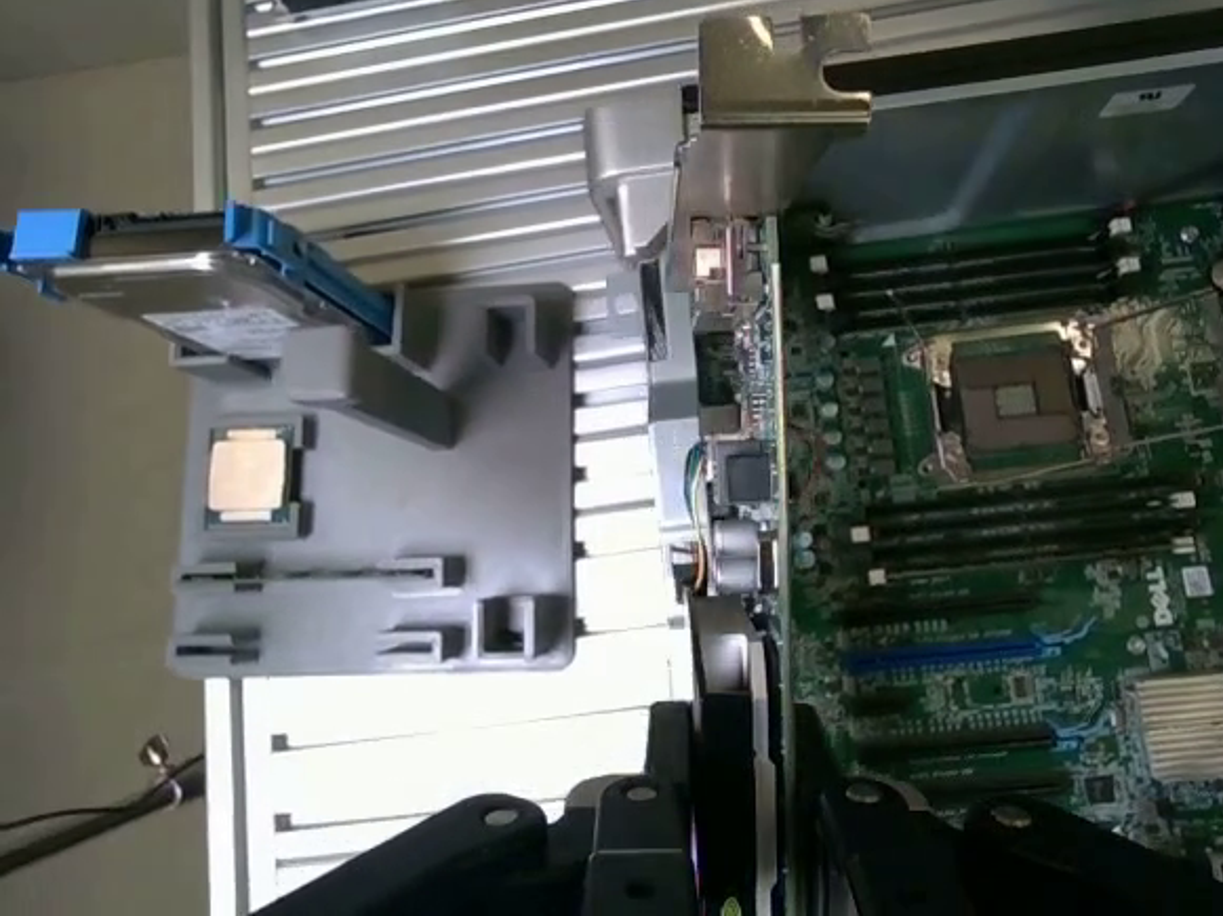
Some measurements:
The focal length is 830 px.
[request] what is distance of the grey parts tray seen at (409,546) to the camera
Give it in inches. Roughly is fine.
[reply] 17 inches
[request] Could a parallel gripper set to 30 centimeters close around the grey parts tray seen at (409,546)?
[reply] Yes
